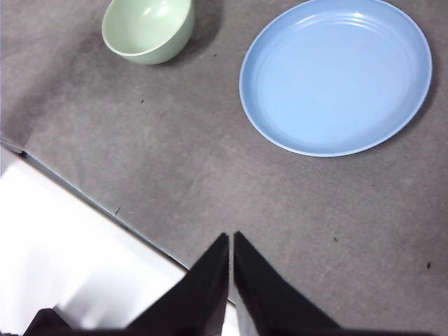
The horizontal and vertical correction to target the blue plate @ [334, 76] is 12.1 centimetres to the right and 3.7 centimetres up.
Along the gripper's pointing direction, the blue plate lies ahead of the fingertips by 27.4 centimetres.
